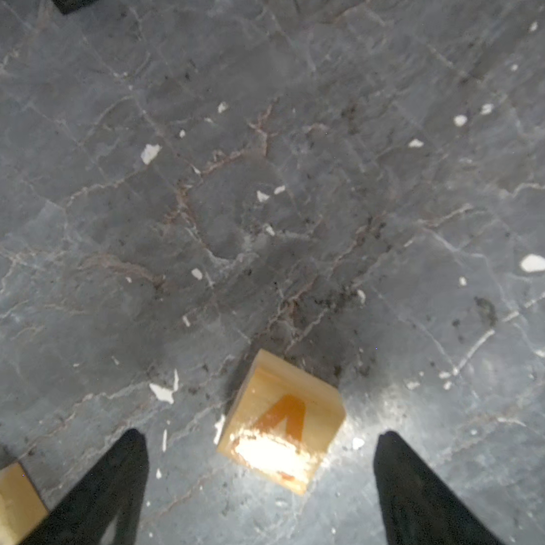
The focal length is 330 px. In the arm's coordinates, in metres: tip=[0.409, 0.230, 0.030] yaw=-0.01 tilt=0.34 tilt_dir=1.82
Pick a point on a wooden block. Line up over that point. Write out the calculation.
Wooden block: at (288, 414)
Going straight down, the gripper lands at: (268, 438)
Error right in the picture ~ 0.006 m
Error up in the picture ~ 0.007 m
Picture right, in the arm's axes = (cos(yaw), sin(yaw)) = (cos(-0.01), sin(-0.01)) = (1.000, -0.010)
Picture up, in the arm's axes = (-sin(yaw), cos(yaw)) = (0.010, 1.000)
Move = error right * picture right + error up * picture up = 0.006 * (1.000, -0.010) + 0.007 * (0.010, 1.000) = (0.006, 0.007) m
Goal = tip + move = (0.409, 0.230) + (0.006, 0.007) = (0.415, 0.237) m
Length of the move = sqrt(0.006**2 + 0.007**2) = 0.009 m
Lined up to begin with (within 0.02 m)? 0.009 < 0.02, so yes
